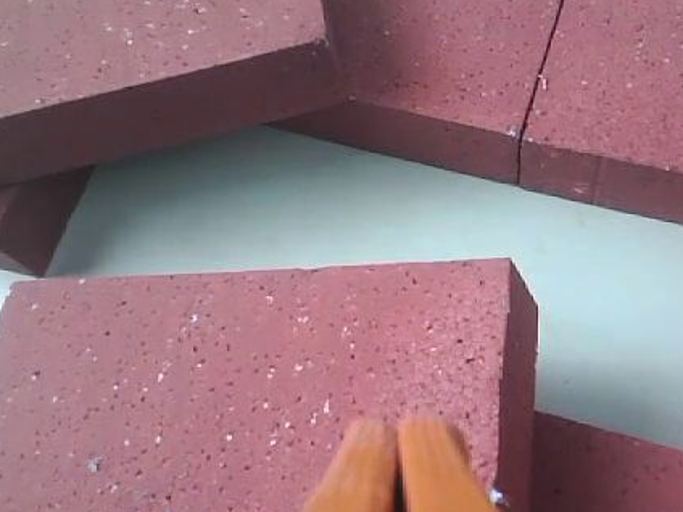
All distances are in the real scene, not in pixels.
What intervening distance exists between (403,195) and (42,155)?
0.577 ft

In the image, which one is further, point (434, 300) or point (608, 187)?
point (608, 187)

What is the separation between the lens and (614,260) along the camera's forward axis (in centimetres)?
38.4

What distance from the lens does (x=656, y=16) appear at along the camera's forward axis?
0.377m

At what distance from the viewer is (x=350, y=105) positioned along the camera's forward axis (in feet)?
1.302

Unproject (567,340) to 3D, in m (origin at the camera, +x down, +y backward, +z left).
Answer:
(0.040, -0.371, -0.108)

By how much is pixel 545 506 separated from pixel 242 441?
118 mm

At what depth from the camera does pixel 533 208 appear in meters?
0.403

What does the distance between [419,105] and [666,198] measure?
12.6cm

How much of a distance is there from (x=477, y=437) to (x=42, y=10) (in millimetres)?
279

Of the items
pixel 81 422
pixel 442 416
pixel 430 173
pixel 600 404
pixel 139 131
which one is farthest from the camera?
pixel 430 173

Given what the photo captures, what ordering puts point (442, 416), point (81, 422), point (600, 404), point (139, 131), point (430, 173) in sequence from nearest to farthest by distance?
point (442, 416)
point (81, 422)
point (600, 404)
point (139, 131)
point (430, 173)

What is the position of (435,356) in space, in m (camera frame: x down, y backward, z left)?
(0.036, -0.280, -0.034)

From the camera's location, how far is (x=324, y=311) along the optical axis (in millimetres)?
308

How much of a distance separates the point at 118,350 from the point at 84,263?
0.113 m

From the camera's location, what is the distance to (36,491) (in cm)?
32.3

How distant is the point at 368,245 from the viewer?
16.17 inches

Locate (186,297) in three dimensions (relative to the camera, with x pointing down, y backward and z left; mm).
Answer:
(17, -337, 64)

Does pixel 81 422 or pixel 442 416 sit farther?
pixel 81 422

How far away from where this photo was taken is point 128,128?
1.254 feet

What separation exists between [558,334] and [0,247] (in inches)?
10.80

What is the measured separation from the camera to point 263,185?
43.6 centimetres

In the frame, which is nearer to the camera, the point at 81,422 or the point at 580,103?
the point at 81,422
